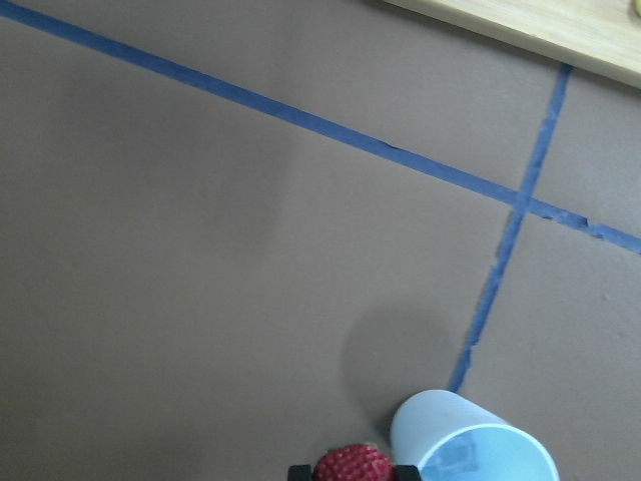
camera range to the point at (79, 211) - 288 millimetres
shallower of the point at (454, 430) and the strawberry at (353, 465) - the strawberry at (353, 465)
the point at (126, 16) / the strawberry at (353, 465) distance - 284 millimetres
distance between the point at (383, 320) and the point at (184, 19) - 228 millimetres
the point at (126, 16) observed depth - 287 millimetres
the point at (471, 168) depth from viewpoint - 308 millimetres
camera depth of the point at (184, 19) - 289 millimetres
